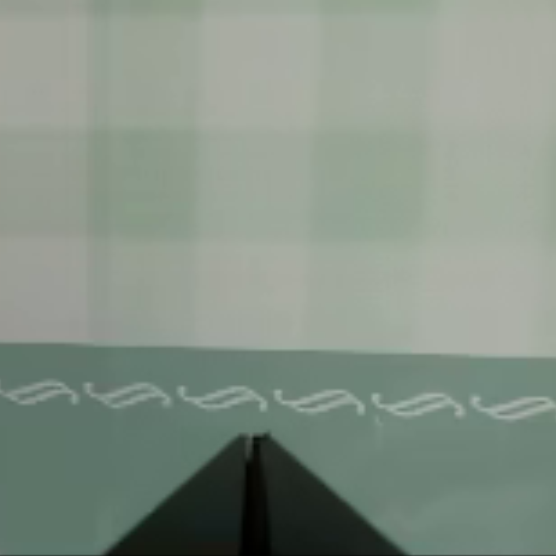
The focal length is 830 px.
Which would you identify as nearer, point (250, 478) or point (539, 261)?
point (250, 478)

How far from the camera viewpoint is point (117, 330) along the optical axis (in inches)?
12.70

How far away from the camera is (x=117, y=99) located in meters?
0.315

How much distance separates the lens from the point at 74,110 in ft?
1.038

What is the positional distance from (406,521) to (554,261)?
0.374 ft

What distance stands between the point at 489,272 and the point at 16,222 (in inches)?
7.18

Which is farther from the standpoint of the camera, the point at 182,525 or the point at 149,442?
the point at 149,442

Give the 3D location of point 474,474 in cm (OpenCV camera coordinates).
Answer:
(7.5, 7.5, 31.8)

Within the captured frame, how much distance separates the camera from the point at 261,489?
6.56 inches

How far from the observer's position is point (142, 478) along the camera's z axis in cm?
32.8

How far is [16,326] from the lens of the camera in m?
0.325

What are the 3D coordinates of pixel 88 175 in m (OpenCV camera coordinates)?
(-0.073, -0.040, 0.318)

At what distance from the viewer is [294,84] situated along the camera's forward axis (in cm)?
30.9

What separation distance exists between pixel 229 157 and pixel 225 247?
34 mm

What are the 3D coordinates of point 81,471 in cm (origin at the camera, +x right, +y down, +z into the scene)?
(-7.9, 7.8, 32.9)

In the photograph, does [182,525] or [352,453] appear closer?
[182,525]

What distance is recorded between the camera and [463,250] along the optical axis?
0.310m

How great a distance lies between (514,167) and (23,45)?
0.624 ft

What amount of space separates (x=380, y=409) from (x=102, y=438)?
111 mm

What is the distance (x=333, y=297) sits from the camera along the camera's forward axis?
315 millimetres

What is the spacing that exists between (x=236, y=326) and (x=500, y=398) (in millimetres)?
103
